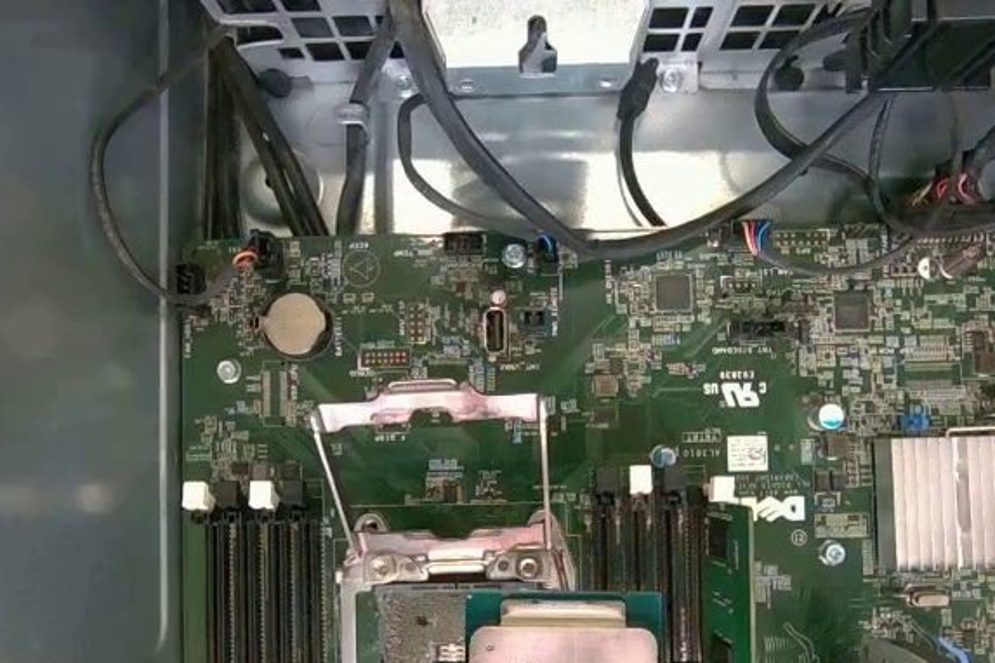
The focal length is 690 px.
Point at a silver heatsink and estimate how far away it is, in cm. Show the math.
Pixel: (955, 495)
Edge pixels: (953, 438), (958, 568)
Span in the image = sqrt((958 - 953)^2 + (568 - 438)^2) = 130 px
True span: about 4.0 cm
Depth = focal length * true span / span in the image = 690 * 4.0 / 130 = 21.2 cm
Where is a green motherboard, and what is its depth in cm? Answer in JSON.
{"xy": [690, 368], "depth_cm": 22.4}
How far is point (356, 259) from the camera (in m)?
0.227
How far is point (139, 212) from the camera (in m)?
0.209
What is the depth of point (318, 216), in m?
0.239
